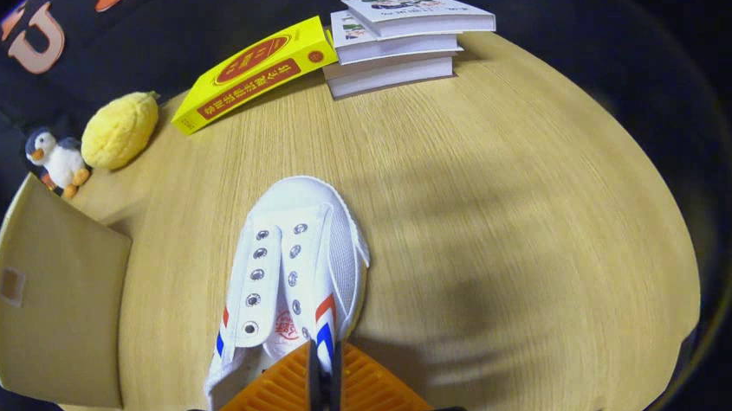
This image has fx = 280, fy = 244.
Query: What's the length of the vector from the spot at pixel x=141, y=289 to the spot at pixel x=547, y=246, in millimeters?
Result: 373 mm
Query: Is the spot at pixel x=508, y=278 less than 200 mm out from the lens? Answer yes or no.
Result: yes
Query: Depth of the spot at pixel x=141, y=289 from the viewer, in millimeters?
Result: 219 mm
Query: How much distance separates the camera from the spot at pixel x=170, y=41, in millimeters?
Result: 435 mm
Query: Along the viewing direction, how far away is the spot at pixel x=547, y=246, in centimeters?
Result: 17 cm
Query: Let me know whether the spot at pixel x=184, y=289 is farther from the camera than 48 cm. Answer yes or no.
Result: no
